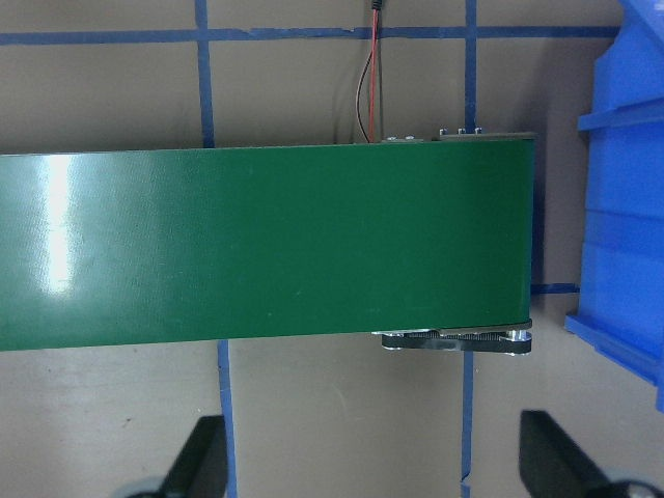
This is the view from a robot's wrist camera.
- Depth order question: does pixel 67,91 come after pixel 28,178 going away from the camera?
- Yes
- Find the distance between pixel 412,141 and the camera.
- The depth is 37.1 centimetres.
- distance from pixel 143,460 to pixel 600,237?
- Roughly 47.8 centimetres in a straight line.
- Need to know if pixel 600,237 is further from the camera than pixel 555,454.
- Yes
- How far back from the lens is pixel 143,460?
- Approximately 46.7 centimetres.
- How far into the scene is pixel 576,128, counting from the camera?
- Maybe 45.0 centimetres.
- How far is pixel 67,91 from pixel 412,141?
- Just about 29.7 centimetres.
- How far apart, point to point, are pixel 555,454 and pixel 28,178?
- ~38.1 centimetres
